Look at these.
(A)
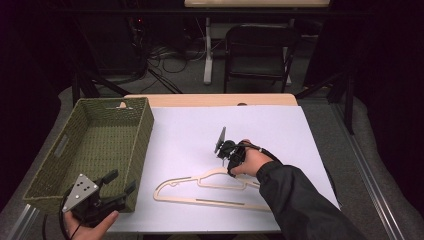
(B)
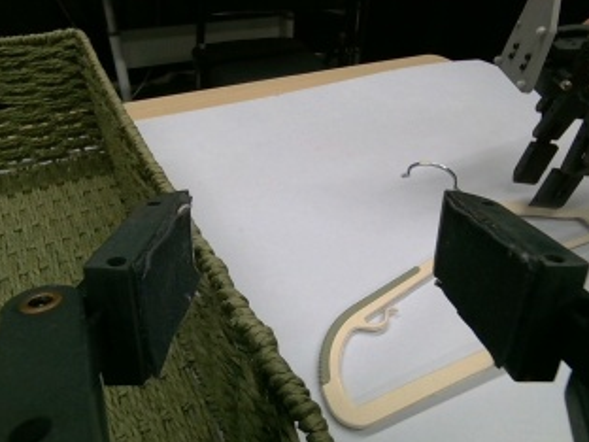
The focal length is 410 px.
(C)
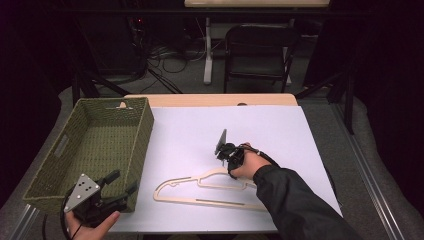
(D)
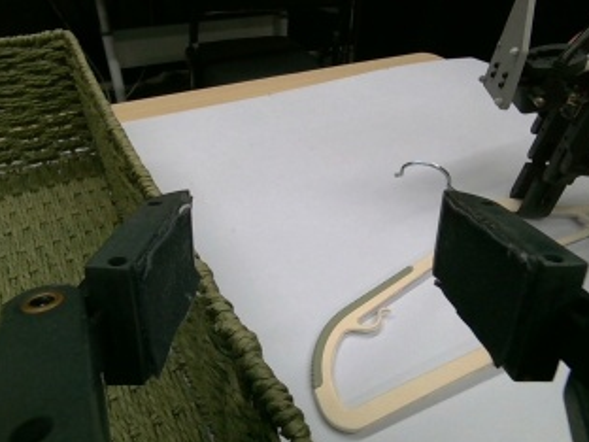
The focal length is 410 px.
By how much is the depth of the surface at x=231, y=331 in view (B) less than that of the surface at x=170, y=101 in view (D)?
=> 405mm
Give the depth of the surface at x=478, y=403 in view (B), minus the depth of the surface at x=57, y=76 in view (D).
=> -112mm
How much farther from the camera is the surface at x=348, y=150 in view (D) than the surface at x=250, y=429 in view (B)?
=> 297mm
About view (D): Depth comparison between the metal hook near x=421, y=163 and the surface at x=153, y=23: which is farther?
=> the surface at x=153, y=23
